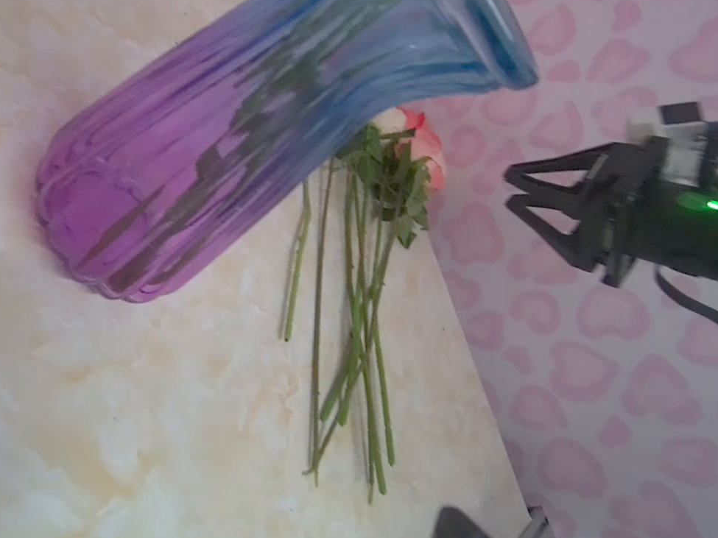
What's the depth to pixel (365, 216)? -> 23.7 in, roughly.
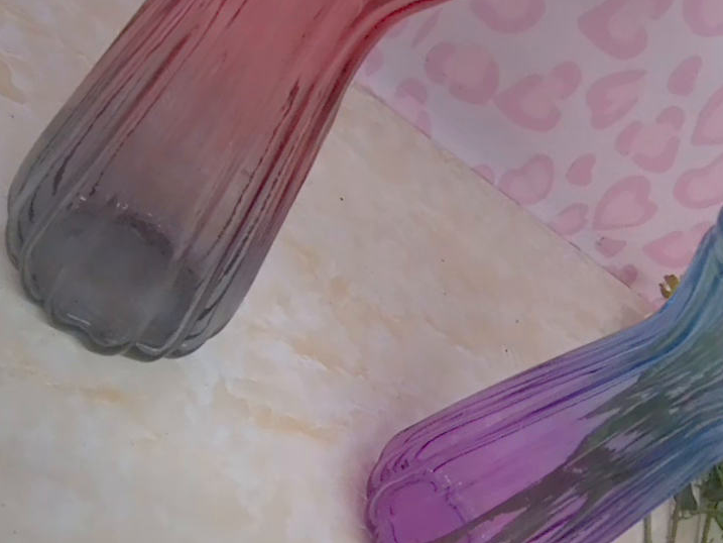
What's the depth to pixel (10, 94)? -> 14.6 in, roughly.
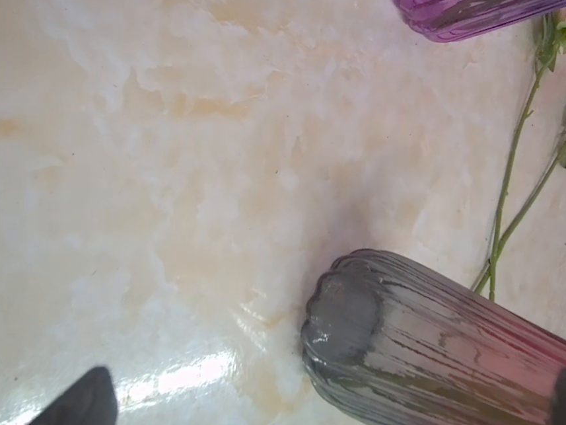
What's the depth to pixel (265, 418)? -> 12.2 in, roughly.
